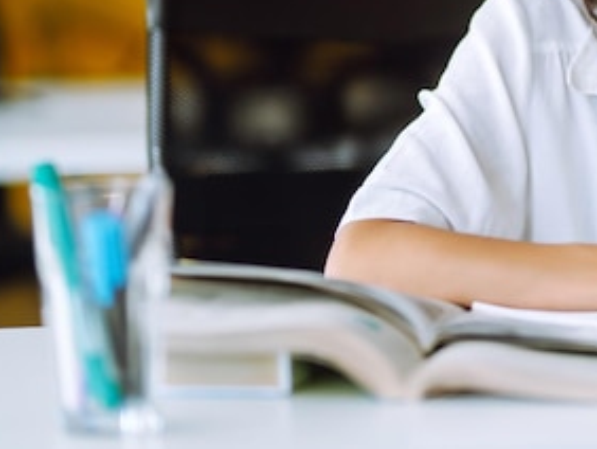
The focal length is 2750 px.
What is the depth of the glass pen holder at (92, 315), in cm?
141.5
